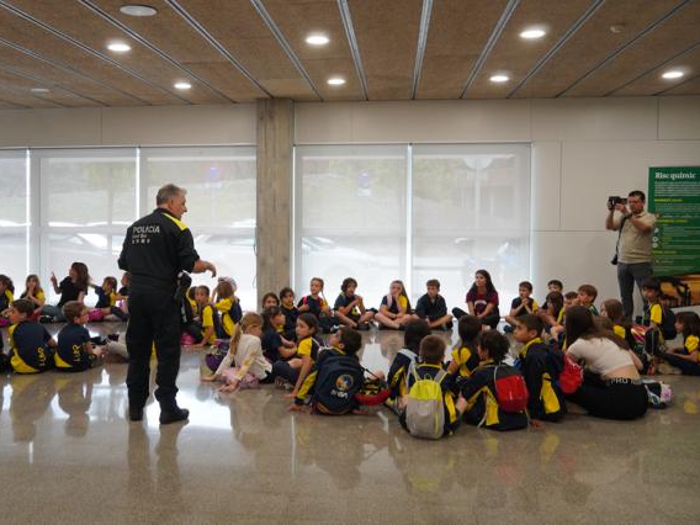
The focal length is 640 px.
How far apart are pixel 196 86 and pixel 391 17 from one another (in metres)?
4.15

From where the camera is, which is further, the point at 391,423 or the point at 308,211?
the point at 308,211

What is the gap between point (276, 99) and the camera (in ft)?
33.9

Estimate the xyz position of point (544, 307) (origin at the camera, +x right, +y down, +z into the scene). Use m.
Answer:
(2.67, 0.62, 8.79)

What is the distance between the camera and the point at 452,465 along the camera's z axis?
146 inches

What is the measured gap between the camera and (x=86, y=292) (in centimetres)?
1024

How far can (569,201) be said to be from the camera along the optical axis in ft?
33.4

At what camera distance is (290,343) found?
21.5ft

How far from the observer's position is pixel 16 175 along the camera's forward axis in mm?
11519

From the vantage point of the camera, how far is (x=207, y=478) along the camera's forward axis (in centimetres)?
349

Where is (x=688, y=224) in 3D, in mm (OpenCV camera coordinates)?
(4952, -550, 9320)

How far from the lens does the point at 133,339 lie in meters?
4.50

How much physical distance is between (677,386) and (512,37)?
3.92 m

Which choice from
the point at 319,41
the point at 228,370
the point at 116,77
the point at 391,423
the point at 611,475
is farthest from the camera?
the point at 116,77

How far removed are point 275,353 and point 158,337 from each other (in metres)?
1.80

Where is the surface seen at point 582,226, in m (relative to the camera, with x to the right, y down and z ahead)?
(3.70, -0.58, 10.15)

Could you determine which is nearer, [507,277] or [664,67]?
[664,67]

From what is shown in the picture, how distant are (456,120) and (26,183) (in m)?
7.64

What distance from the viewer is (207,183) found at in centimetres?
1110

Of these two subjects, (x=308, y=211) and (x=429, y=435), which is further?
(x=308, y=211)

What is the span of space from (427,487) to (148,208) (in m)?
9.05

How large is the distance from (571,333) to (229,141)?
24.5ft

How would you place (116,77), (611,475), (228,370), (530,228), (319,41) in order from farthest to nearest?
(530,228), (116,77), (319,41), (228,370), (611,475)
